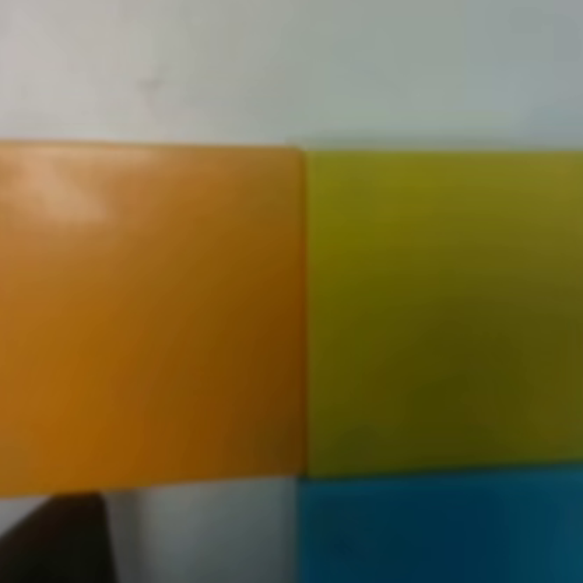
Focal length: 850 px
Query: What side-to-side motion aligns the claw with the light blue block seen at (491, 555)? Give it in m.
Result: Relative to the jaws, the side-to-side position of the light blue block seen at (491, 555) is 0.012 m right.
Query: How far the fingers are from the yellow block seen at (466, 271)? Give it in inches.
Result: Measured at the fingertips, my distance to the yellow block seen at (466, 271) is 1.5 in.
